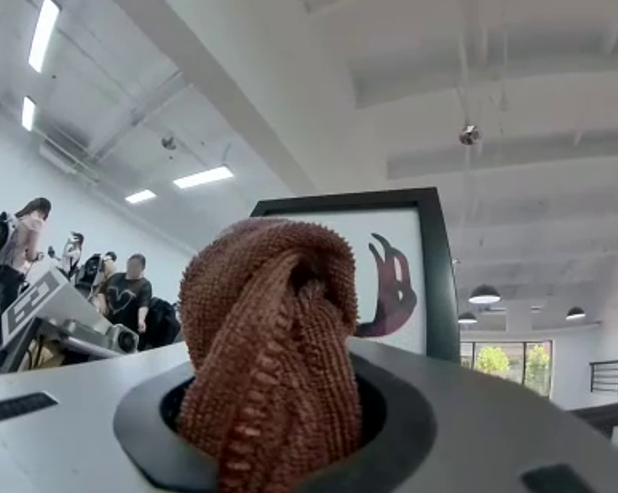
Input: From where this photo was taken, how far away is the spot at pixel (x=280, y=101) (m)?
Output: 1.296
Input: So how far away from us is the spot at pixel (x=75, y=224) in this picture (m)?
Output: 4.411
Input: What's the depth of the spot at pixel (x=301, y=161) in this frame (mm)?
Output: 1530
